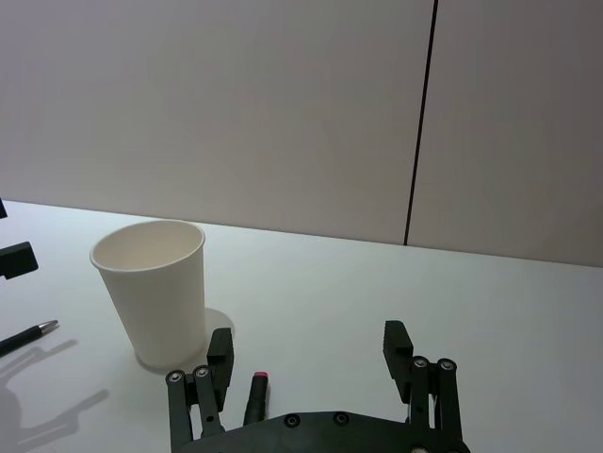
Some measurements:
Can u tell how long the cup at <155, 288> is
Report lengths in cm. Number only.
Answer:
13.1
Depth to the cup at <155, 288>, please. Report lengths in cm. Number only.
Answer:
27.8
